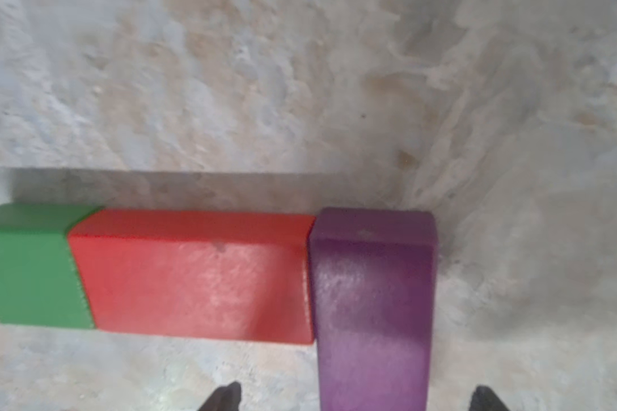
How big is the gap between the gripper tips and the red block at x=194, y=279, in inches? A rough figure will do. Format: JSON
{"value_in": 2}
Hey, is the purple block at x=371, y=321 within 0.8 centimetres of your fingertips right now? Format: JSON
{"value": false}
